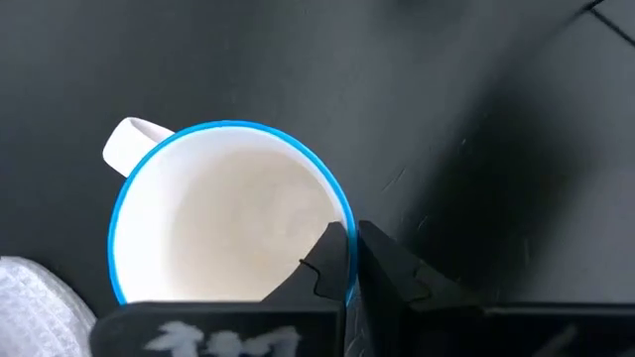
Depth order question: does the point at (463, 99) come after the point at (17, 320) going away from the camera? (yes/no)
Yes.

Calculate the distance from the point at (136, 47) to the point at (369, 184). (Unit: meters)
0.211

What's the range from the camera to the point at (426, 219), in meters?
0.263

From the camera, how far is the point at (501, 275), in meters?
0.268

